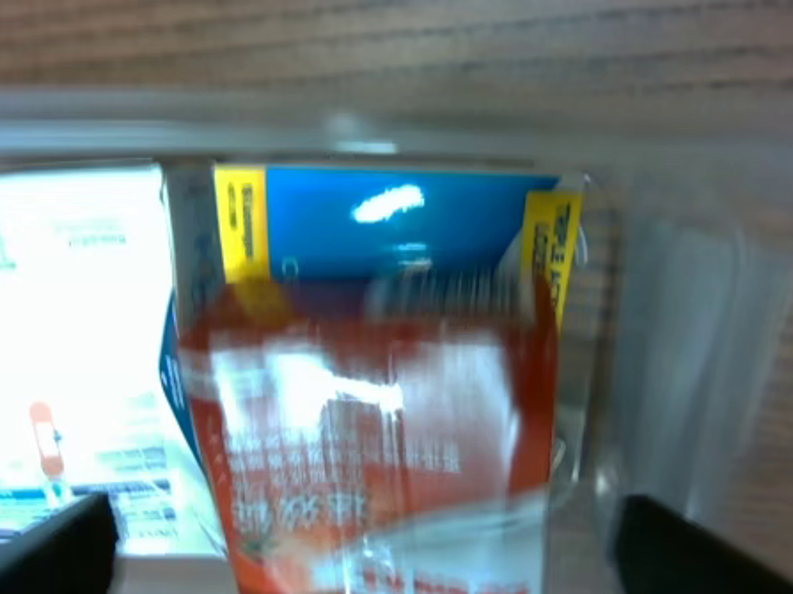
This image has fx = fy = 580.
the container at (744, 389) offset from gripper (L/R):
110 mm to the right
